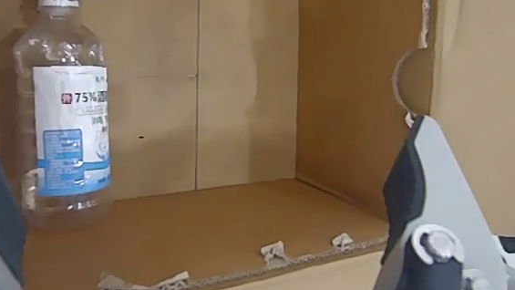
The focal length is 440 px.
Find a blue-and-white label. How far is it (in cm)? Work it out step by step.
Location: (69, 93)
Edge pixels: (69, 66), (73, 194)
Span in the image = sqrt((73 - 69)**2 + (194 - 66)**2) = 128 px
True span ~ 9.0 cm
Distance from the camera = focal length * true span / span in the image = 440 * 9.0 / 128 = 30.9 cm
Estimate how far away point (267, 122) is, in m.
0.43
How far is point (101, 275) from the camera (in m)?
0.25
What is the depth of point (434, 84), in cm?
31.2
